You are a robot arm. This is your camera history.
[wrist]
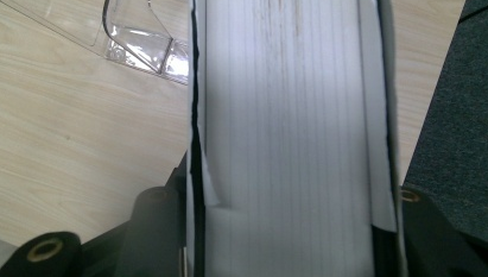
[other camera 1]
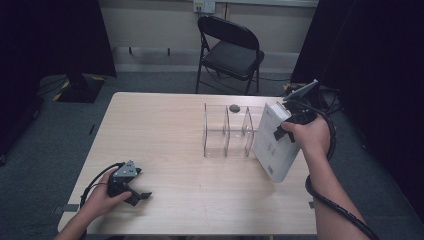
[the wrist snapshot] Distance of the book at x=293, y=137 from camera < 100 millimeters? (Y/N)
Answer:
Y
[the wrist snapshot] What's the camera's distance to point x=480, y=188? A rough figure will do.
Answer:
about 967 millimeters
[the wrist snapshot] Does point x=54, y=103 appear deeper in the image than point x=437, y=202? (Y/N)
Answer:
N
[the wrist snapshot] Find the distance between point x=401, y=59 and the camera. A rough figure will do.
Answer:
about 293 millimeters
